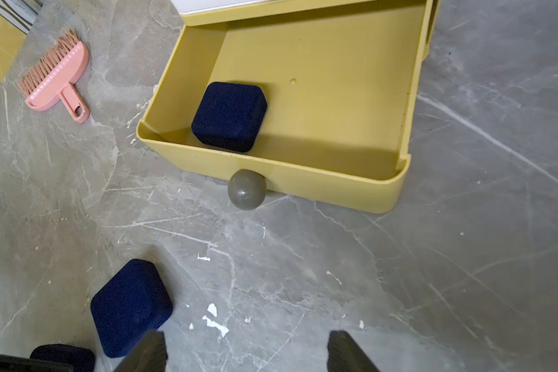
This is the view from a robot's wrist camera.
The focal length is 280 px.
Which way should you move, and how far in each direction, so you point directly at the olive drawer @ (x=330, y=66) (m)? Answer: 0.079 meters to the right; 0.066 meters up
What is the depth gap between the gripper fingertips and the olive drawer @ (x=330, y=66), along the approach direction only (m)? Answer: approximately 0.208 meters
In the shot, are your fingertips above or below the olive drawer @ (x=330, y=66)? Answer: below
